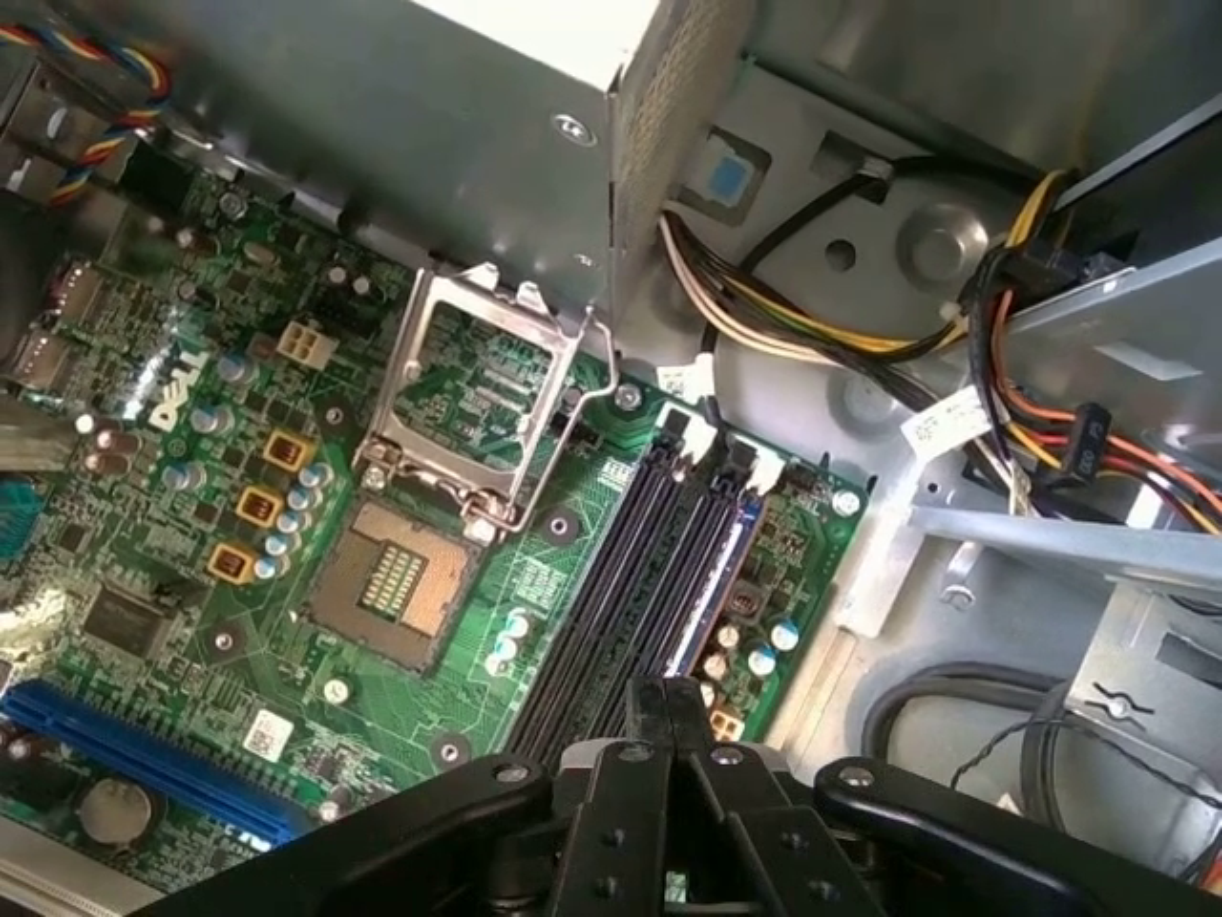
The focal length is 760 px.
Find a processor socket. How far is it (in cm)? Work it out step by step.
Pixel: (392, 574)
Opposite edges: (331, 555), (452, 614)
Size in pixels = √((452 - 331)² + (614 - 555)²) = 135 px
Real size ≈ 4.0 cm
Depth = focal length · real size / size in pixels = 760 · 4.0 / 135 = 22.5 cm
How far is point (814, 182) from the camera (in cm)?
23.7
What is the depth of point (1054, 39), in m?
0.17
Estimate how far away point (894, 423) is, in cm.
23.8
